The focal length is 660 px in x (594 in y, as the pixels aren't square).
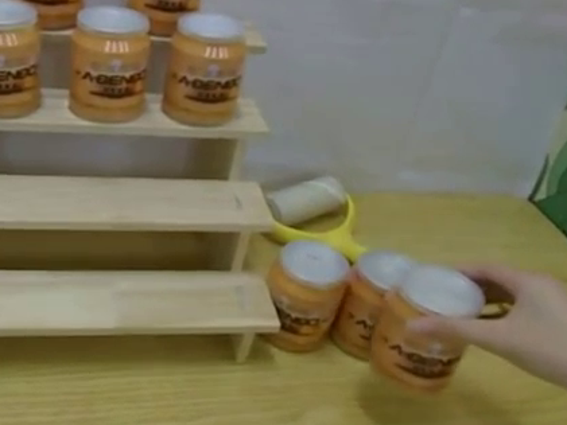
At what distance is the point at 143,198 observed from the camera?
0.550 meters

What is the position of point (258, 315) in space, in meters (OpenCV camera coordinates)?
(-0.022, 0.094, 0.565)

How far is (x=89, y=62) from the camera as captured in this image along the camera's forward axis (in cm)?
49.5

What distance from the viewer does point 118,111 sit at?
1.725ft

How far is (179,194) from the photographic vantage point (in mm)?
567

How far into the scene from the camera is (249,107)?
61.2 cm

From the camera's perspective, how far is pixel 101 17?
486 mm

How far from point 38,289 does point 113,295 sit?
2.42 inches

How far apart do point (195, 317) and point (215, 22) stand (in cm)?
26.8

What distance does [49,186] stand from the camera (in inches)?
20.88

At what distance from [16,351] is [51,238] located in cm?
16.0

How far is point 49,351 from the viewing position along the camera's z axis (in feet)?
1.724

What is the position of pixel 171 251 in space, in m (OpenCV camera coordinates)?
(-0.116, 0.044, 0.672)

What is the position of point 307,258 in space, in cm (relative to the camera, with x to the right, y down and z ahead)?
(1.9, 4.3, 58.1)

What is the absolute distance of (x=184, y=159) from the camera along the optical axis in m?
0.728

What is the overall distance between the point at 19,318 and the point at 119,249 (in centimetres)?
17.6
